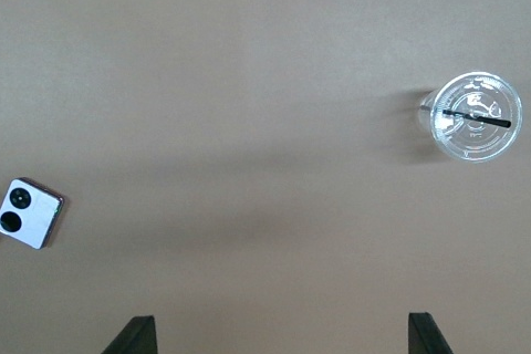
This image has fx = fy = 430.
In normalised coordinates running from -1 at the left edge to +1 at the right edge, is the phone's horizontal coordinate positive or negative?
Negative
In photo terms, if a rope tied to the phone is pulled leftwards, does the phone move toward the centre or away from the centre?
Away from the centre
